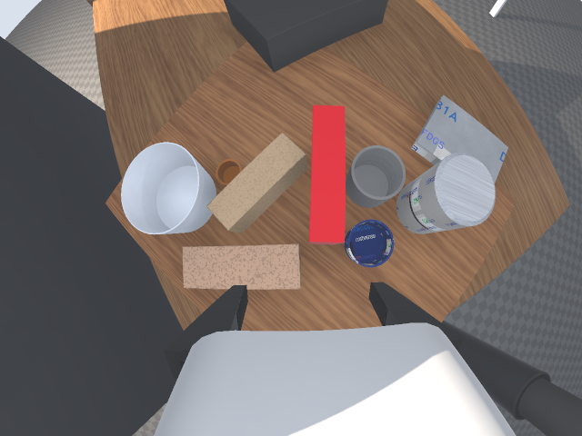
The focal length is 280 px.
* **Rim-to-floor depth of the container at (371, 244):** 3.5 cm
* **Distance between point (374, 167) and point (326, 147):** 12.0 cm
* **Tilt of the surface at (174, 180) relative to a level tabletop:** 0°
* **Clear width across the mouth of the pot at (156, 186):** 10.1 cm
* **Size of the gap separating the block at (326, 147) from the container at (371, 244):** 1.1 cm
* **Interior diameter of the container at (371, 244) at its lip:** 4.7 cm
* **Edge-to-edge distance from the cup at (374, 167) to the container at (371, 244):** 1.8 cm
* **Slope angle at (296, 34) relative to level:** 90°
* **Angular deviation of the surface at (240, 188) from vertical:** 90°
